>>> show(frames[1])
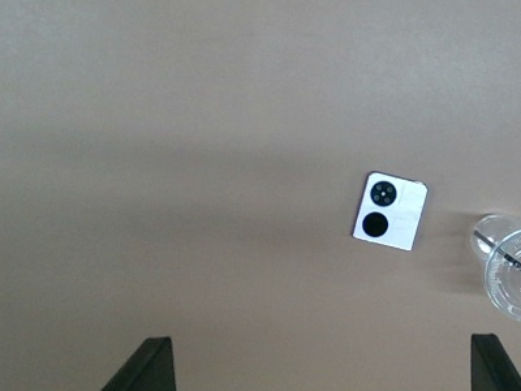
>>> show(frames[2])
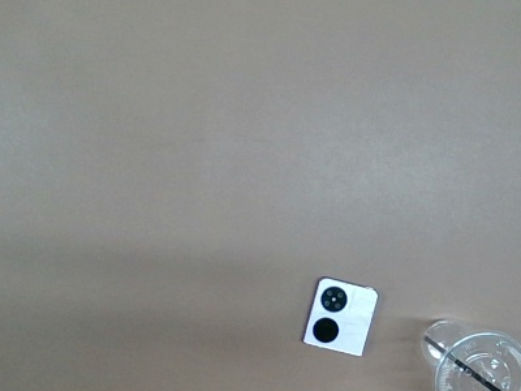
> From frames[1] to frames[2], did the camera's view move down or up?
Up.
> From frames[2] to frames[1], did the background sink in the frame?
No.
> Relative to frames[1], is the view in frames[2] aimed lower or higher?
Higher.
